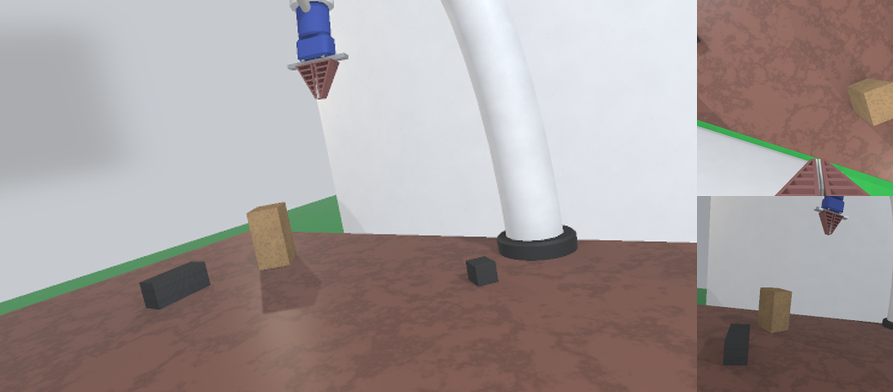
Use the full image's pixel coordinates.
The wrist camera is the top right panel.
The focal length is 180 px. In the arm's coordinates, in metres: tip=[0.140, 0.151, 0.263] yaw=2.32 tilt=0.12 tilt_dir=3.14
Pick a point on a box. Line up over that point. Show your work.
Box: at (874, 100)
Spot straight below the gripper: (801, 102)
Error right in the picture ≈ 0.117 m
Error up in the picture ≈ 0.024 m
Picture right, in the arm's axes = (cos(yaw), sin(yaw)) = (cos(2.32), sin(2.32)) = (-0.681, 0.732)
Picture up, in the arm's axes = (-sin(yaw), cos(yaw)) = (-0.732, -0.681)
Move = error right × picture right + error up × picture up = 0.117 × (-0.681, 0.732) + 0.024 × (-0.732, -0.681) = (-0.097, 0.069) m
New position = tip + move = (0.140, 0.151) + (-0.097, 0.069) = (0.043, 0.220) m
Distance to move = √((-0.097)² + 0.069²) = 0.119 m
Lined up before moving (within 0.02 m)? 0.119 ≥ 0.02, so no
